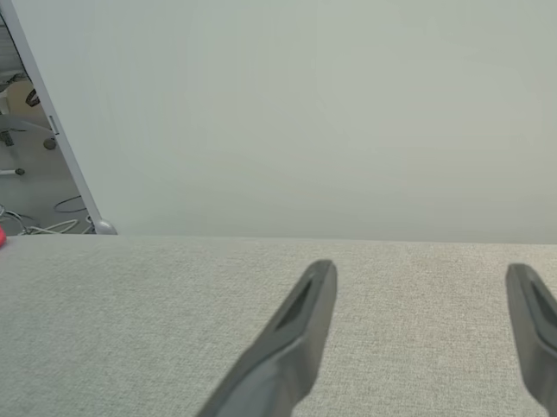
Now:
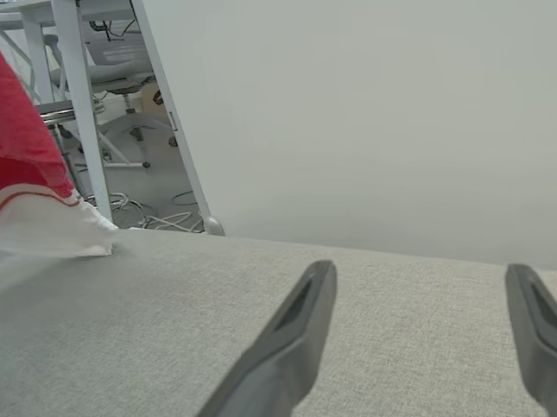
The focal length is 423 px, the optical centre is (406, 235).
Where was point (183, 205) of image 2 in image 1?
[68, 213]
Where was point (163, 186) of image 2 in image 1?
[42, 193]
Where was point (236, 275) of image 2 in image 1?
[135, 265]
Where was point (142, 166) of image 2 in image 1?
[15, 173]
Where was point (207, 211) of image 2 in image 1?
[98, 215]
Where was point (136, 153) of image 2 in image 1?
[7, 159]
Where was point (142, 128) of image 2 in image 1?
[10, 131]
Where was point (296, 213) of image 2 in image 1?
[194, 210]
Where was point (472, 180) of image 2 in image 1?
[356, 169]
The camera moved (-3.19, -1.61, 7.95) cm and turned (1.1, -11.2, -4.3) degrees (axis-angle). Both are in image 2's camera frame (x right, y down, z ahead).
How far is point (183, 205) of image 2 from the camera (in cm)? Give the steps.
Same point in image 1: (68, 213)
Lens distortion: too large to triangulate
Estimated depth ≈ 165.3 cm
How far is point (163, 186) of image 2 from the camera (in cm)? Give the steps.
Same point in image 1: (42, 193)
Lens distortion: too large to triangulate
Estimated depth ≈ 191.2 cm
